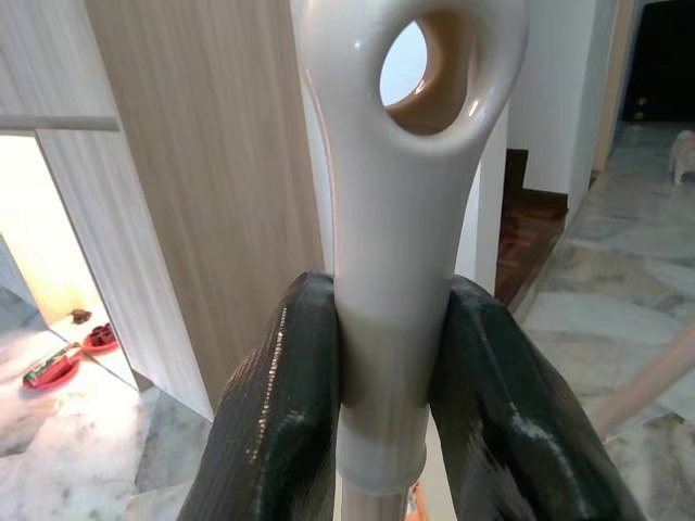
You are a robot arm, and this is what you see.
<question>Distance from camera: which is greater, the spot at [210, 174] or the spot at [250, 289]? Reply in plain English.</question>
<answer>the spot at [250, 289]</answer>
<question>Distance from camera: which is greater, the spot at [280, 230] or the spot at [154, 137]? Reply in plain English.</question>
<answer>the spot at [280, 230]</answer>
<question>What is the depth value of the spot at [129, 304]? Use metres. Reply in plain English.</question>
<answer>1.039 metres, roughly.</answer>
<question>Looking at this photo, what's the depth of the spot at [245, 301]? Use metres. Reply in plain English.</question>
<answer>The spot at [245, 301] sits about 1.027 metres away.</answer>
